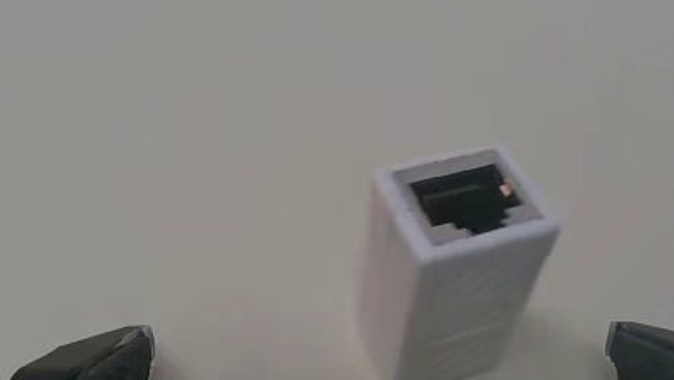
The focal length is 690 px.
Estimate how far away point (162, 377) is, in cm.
10.2
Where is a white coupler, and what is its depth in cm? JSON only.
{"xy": [453, 267], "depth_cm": 8.1}
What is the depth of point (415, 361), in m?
0.092
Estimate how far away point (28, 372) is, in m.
0.074
